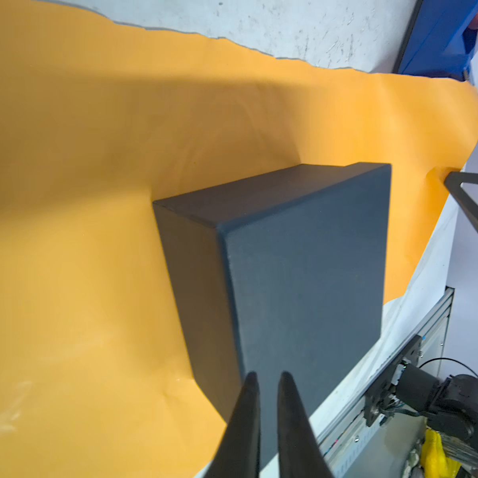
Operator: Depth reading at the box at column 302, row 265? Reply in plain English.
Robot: From the viewpoint of this photo, the box at column 302, row 265 is 0.131 m away.
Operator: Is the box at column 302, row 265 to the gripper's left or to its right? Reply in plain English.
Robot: To grasp the box at column 302, row 265, the jaws have to slide right.
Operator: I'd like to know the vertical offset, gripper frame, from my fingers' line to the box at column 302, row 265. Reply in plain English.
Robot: From the hand camera's perspective, the box at column 302, row 265 is offset from the gripper centerline by 0.017 m up.
